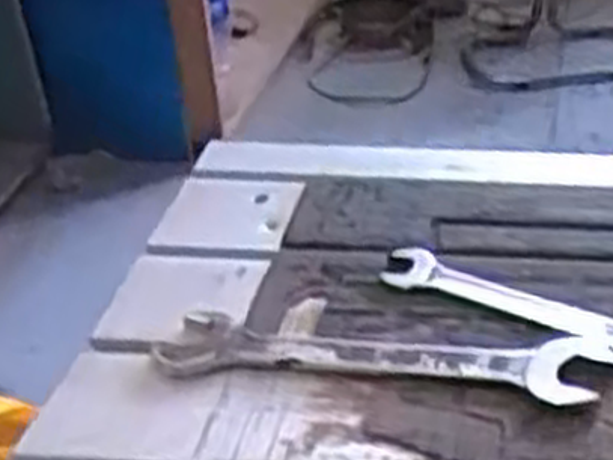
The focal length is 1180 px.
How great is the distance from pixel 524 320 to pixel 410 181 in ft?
0.659

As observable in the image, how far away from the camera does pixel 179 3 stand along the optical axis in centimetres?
240.7

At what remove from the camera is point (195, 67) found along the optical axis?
8.029 feet

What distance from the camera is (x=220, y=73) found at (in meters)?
2.569

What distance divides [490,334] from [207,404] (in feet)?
0.533

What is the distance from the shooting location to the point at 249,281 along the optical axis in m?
0.769

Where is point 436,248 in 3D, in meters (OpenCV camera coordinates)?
(0.085, 0.012, 0.776)

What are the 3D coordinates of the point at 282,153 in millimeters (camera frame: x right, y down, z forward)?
(-16, -57, 905)

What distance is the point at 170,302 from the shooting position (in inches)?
29.77

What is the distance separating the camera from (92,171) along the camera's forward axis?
256.8 centimetres

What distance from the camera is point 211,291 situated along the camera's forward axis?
2.427 ft

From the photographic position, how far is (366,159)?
883mm

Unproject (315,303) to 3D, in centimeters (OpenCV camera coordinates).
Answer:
(0.6, 4.5, 72.6)

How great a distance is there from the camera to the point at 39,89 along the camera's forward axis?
2494mm
